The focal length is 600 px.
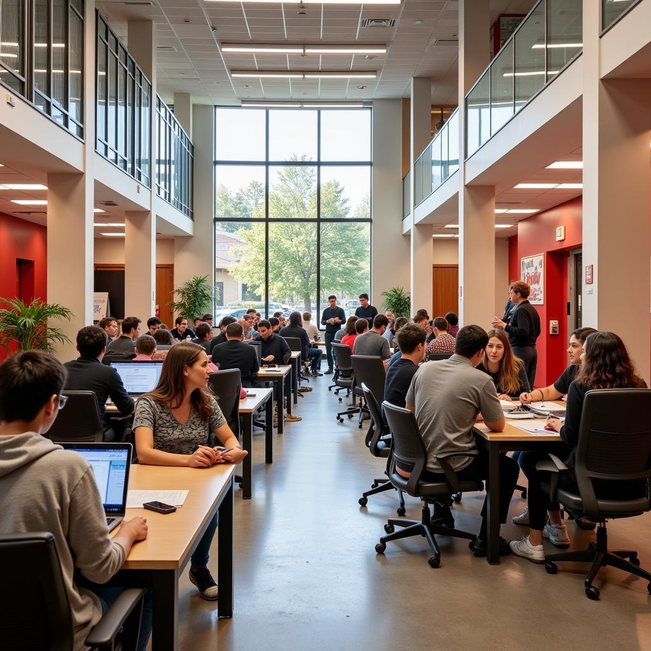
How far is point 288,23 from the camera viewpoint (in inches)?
431

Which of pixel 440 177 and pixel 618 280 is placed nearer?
pixel 618 280

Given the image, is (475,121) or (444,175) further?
(444,175)

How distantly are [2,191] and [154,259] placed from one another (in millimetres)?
2720

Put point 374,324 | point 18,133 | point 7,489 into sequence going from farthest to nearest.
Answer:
point 374,324 > point 18,133 > point 7,489

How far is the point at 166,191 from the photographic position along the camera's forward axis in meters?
12.9

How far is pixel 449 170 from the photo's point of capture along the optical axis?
10.2 m

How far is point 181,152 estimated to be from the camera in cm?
1455

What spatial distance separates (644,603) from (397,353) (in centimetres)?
275

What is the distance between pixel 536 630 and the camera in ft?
9.07

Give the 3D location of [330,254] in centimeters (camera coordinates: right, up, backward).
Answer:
(15, 191, -1630)

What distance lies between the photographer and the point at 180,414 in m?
3.04

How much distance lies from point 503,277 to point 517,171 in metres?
7.82

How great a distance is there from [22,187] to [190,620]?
28.8ft

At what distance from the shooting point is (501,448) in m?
3.47

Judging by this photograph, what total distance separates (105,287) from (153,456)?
1473 centimetres

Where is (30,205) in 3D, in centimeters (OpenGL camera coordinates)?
(-557, 227, -1139)

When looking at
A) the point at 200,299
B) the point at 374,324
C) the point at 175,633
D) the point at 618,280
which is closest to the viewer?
the point at 175,633

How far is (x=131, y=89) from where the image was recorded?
10.4 m

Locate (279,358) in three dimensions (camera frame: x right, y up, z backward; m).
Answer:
(-0.64, -0.45, -8.38)

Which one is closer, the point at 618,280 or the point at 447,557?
the point at 447,557

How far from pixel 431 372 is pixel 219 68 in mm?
11613

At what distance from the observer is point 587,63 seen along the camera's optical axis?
17.0 feet
